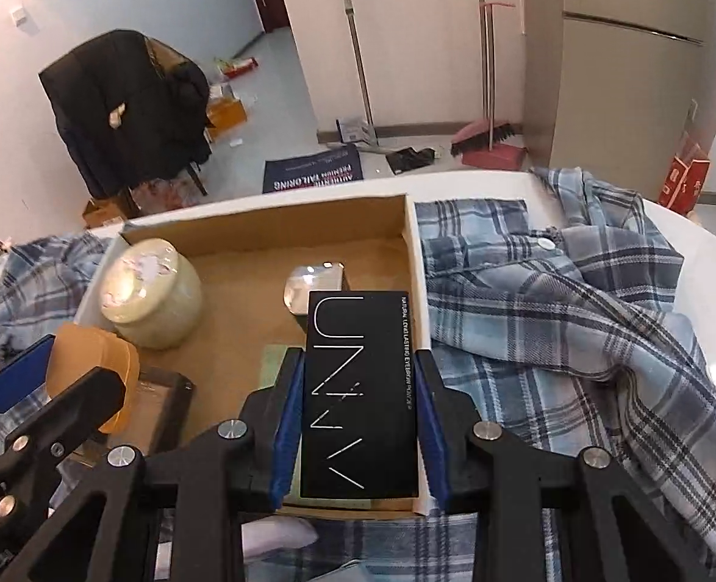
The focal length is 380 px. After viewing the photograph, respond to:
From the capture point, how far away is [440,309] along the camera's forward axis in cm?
22.6

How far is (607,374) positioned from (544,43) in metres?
1.211

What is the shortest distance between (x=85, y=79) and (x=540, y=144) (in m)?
1.699

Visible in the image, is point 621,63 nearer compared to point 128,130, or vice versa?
point 621,63

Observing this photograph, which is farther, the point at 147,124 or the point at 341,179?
the point at 341,179

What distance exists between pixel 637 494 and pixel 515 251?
19.1 cm

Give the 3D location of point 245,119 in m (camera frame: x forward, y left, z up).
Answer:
(2.028, 0.684, 1.030)

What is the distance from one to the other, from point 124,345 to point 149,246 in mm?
134

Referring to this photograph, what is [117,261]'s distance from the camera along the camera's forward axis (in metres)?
0.234

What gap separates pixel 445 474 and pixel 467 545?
121 millimetres

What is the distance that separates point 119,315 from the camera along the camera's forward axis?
20.8 cm

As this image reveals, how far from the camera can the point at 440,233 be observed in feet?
0.847

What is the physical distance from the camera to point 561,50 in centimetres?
78.8

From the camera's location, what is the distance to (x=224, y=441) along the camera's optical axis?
7.6 centimetres

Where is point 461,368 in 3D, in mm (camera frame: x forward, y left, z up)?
(207, -59, -45)

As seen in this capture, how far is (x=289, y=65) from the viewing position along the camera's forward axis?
253.1 centimetres

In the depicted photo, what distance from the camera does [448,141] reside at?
1514 mm

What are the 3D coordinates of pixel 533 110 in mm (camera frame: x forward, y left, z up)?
(1190, -673, 670)

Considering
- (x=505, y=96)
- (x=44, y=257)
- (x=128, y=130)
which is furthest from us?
(x=505, y=96)

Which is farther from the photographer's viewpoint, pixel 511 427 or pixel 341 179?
pixel 341 179

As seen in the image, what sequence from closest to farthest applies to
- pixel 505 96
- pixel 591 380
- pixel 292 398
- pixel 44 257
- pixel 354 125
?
pixel 292 398, pixel 591 380, pixel 44 257, pixel 505 96, pixel 354 125

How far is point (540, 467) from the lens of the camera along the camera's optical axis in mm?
70

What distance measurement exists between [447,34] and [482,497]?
1.528 meters
